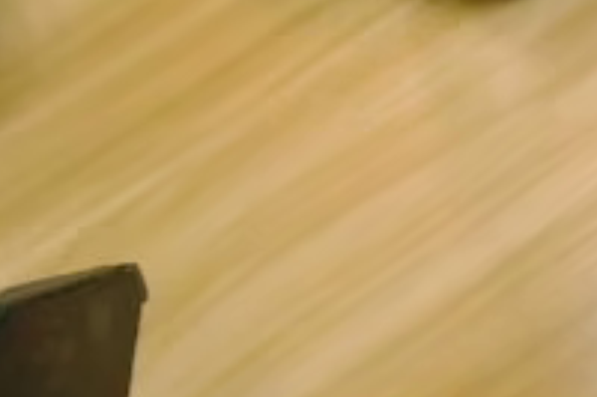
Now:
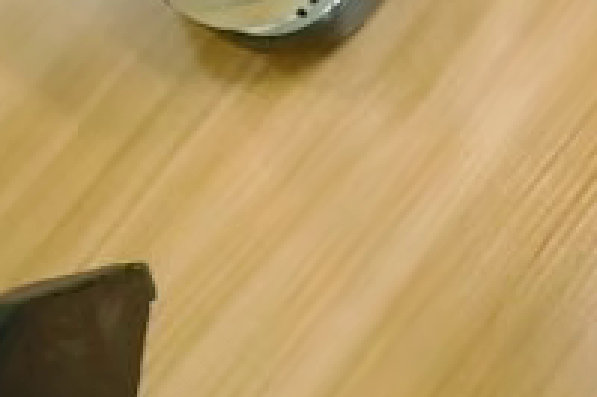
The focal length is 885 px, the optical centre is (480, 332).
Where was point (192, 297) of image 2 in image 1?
[314, 192]
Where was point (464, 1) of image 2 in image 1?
out of view
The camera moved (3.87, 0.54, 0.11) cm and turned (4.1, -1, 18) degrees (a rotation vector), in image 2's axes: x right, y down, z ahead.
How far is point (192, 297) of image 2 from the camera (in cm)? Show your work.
In image 1: (314, 192)
Lens distortion: small
Corrected for the turn = (314, 192) rotated by (-4.1, 1, -18) degrees = (306, 311)
Disparity in x = 306 - 192 = 114 px
Pixels from centre = 306 - 480 = -174 px
Depth = (focal length * move right - pixels from centre * move ahead) / disparity = (885 * 3.87 - (-174) * 0.11) / 114 = (3424.95 - (-19.14)) / 114 = 3444.09 / 114 = 30.2 cm
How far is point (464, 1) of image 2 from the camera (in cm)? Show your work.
In image 1: out of view, so can't triangulate
Depth ≈ 32.7 cm
